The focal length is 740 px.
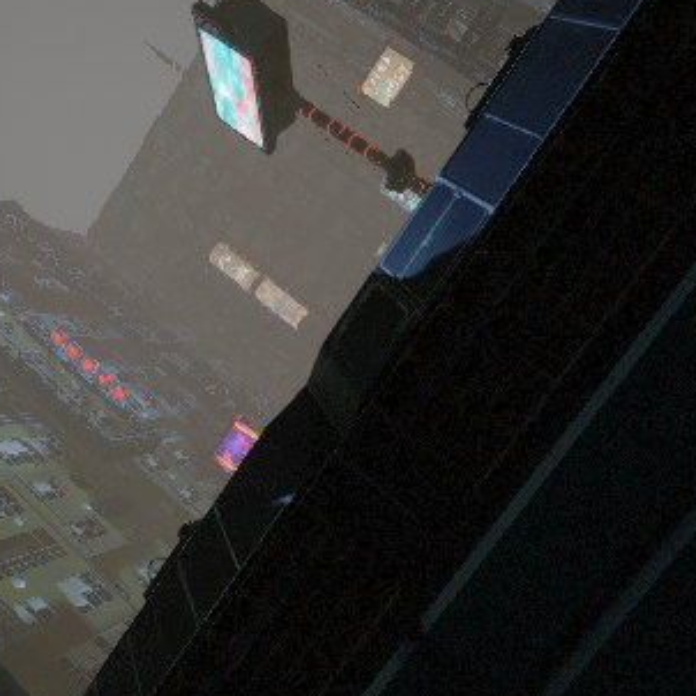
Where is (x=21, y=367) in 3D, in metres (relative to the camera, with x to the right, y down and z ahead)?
(-18.70, 1.11, 43.34)

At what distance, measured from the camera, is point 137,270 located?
76.9 m

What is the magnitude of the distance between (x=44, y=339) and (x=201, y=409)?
12.3m

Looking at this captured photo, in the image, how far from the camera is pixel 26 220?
65047 millimetres

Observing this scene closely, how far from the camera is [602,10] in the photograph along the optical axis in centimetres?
561

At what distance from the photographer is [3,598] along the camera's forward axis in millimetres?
29924

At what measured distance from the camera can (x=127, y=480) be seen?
4258cm

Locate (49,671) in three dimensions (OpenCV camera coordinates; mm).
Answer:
(-11065, 12039, 28134)

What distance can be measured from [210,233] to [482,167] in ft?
222

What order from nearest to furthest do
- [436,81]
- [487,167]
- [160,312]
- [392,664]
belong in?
[392,664] → [487,167] → [436,81] → [160,312]

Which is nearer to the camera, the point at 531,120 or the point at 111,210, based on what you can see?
the point at 531,120

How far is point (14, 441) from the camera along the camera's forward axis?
39.7 meters

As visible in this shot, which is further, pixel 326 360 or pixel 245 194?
pixel 245 194

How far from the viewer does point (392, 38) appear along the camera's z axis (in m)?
48.2

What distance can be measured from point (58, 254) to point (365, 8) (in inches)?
1545

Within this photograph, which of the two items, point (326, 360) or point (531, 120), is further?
point (326, 360)

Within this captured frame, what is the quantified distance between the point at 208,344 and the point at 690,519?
227ft

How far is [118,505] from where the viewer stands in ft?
132

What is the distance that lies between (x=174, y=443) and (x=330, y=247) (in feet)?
85.4

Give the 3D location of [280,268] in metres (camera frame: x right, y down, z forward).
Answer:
(-6.56, -7.80, 72.40)

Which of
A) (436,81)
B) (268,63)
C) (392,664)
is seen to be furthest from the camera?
(436,81)

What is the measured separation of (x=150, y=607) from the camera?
732 centimetres

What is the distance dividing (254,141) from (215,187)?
5452 cm
